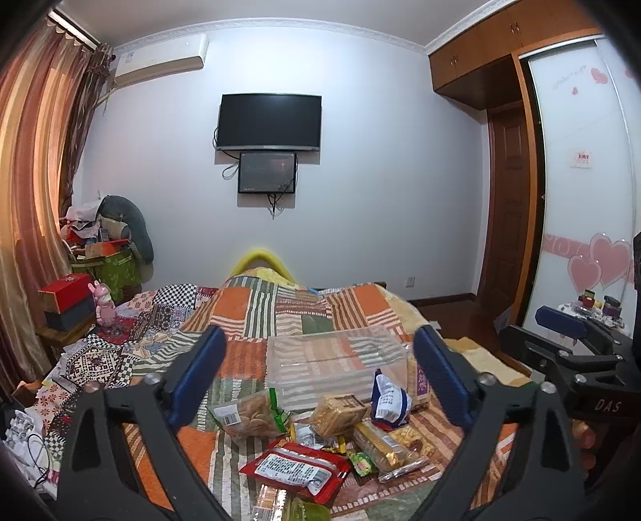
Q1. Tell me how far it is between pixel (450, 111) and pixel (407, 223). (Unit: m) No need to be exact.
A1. The distance is about 1.22 metres.

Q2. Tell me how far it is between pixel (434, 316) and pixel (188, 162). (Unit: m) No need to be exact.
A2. The distance is about 2.33 metres.

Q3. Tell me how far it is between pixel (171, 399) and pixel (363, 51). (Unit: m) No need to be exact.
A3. The distance is about 2.36 metres.

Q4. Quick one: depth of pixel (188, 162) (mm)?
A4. The camera is 1499 millimetres from pixel (188, 162).

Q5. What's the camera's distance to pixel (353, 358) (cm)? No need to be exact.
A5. I'd estimate 53 centimetres.

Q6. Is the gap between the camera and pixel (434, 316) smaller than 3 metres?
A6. Yes.

